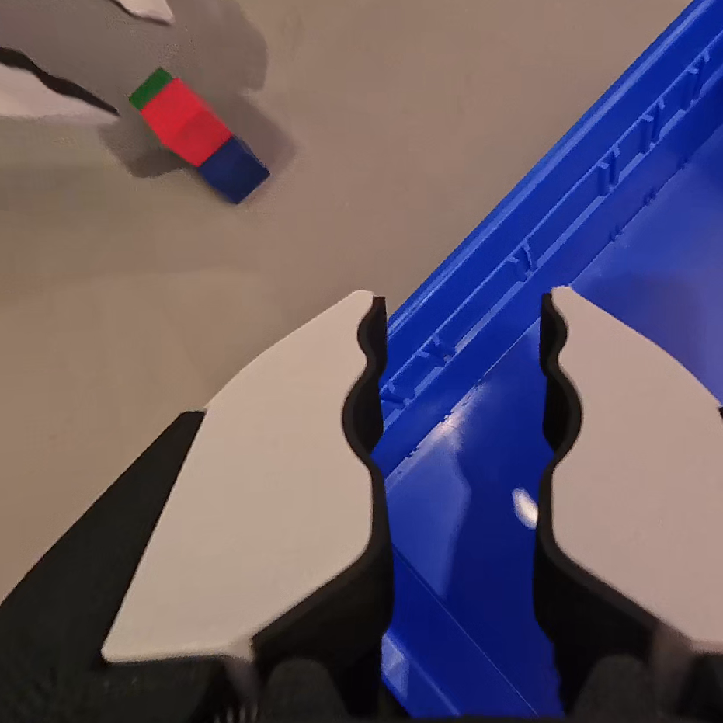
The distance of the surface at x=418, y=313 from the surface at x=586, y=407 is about 11 centimeters.
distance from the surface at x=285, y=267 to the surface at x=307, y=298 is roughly 2 centimeters
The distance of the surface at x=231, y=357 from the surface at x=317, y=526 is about 27 centimeters.
